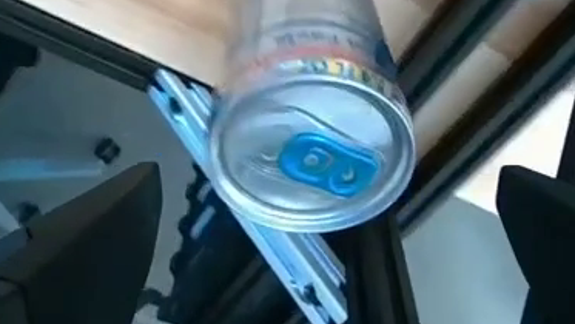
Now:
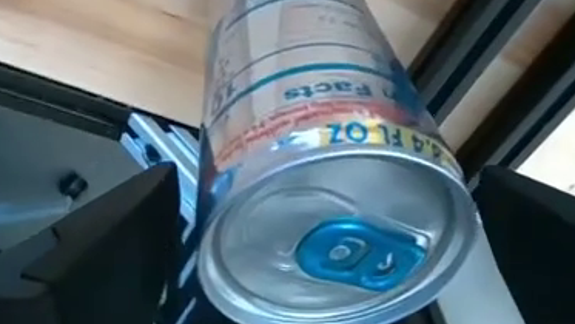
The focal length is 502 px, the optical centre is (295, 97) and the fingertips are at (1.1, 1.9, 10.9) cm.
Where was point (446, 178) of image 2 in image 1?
[391, 110]
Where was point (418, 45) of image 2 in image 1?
[413, 31]
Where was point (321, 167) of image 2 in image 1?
[298, 90]
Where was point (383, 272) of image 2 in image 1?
[345, 181]
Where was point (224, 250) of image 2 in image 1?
[226, 152]
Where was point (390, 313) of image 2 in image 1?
[351, 219]
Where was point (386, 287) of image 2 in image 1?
[348, 194]
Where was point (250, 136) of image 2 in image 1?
[251, 66]
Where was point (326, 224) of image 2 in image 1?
[301, 135]
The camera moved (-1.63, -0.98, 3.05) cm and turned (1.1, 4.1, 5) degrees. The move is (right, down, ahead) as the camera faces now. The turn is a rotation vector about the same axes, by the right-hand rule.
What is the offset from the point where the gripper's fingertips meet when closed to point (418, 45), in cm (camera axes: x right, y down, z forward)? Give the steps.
Match in image 1: (413, 31)
Lens distortion: small
Without the rotation = (413, 31) rotated by (-1.1, -4.1, -5) degrees = (370, 33)
Parallax in x = 370 - 418 = -48 px
Pixels from centre = 370 - 295 = 75 px
Depth = (focal length * move right - pixels from centre * move ahead) / parallax = (502 * (-1.63) - 75 * 3.05) / (-48) = (-818.26 - 228.75) / (-48) = -1047.01 / (-48) = 21.8 cm
Right of the camera = (x - centre x) * depth / focal length = (418 - 295) * 21.8 / 502 = 5.3 cm
Down from the camera = (y - centre y) * depth / focal length = (45 - 97) * 21.8 / 502 = -2.3 cm
From the fingertips = (right, down, depth) - fingertips = (5.3, -2.3, 21.8) - (1.1, 1.9, 10.9) = (4.2, -4.2, 10.9) cm
Would the fingertips close on that exact spot? no
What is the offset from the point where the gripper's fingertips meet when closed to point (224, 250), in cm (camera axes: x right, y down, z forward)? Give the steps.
Match in image 1: (226, 152)
Lens distortion: small
Without the rotation = (226, 152) rotated by (-1.1, -4.1, -5) degrees = (194, 170)
Parallax in y = 170 - 250 = -80 px
Pixels from centre = 170 - 97 = 73 px
Depth = (focal length * move down - pixels from centre * move ahead) / parallax = (502 * (-0.98) - 73 * 3.05) / (-80) = (-491.96 - 222.65) / (-80) = -714.61 / (-80) = 8.9 cm
Right of the camera = (x - centre x) * depth / focal length = (224 - 295) * 8.9 / 502 = -1.3 cm
Down from the camera = (y - centre y) * depth / focal length = (250 - 97) * 8.9 / 502 = 2.7 cm
From the fingertips = (right, down, depth) - fingertips = (-1.3, 2.7, 8.9) - (1.1, 1.9, 10.9) = (-2.4, 0.8, -2.0) cm
Would the fingertips close on that exact spot? maybe
